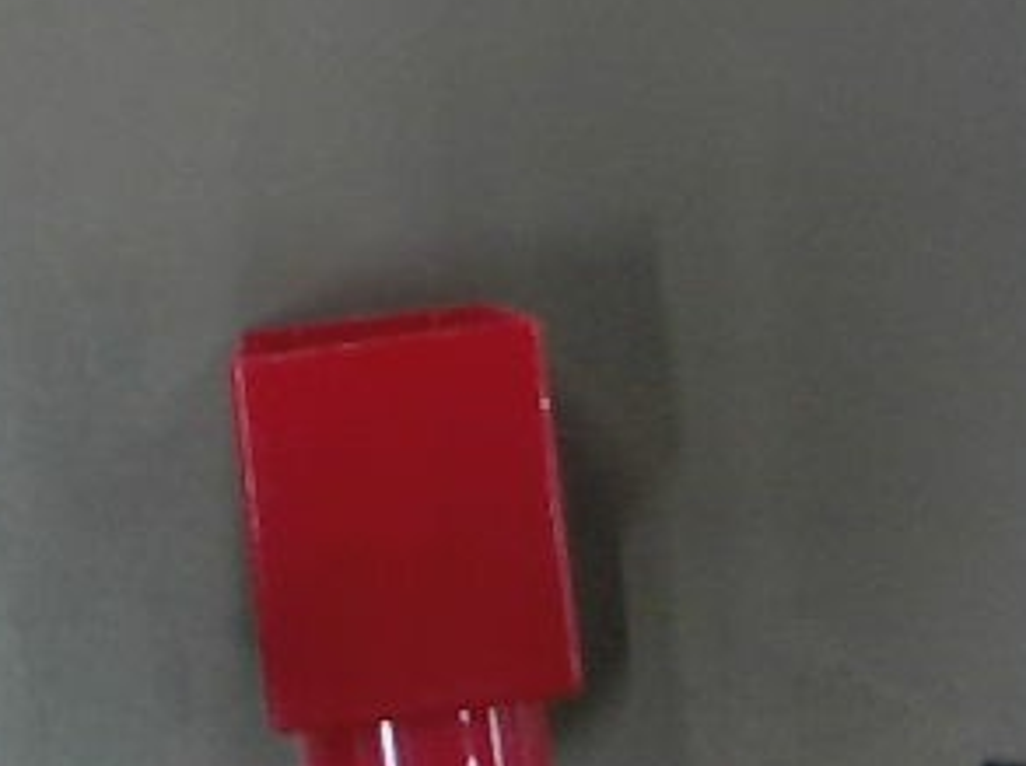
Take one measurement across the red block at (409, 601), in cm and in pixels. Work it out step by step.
Actual size ≈ 3.0 cm
Edge pixels: (261, 619), (567, 583)
Size in pixels = √((567 − 261)² + (619 − 583)²) = 308 px
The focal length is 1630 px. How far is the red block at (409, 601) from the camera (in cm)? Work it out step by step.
Distance = focal length × actual size / size in pixels = 1630 × 3.0 / 308 = 15.9 cm
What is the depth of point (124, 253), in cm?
18.9
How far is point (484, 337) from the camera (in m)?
0.159
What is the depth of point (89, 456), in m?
0.189
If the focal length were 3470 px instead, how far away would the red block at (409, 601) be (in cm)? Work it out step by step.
Distance = focal length × actual size / size in pixels = 3470 × 3.0 / 308 = 33.8 cm
